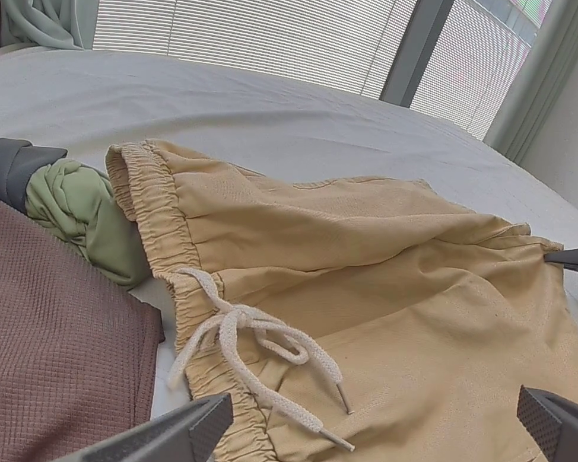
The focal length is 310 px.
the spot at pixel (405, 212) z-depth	36 centimeters
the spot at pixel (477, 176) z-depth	68 centimeters
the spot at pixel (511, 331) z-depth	21 centimeters
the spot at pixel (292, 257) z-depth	20 centimeters
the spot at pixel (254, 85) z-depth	85 centimeters
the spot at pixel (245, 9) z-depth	101 centimeters
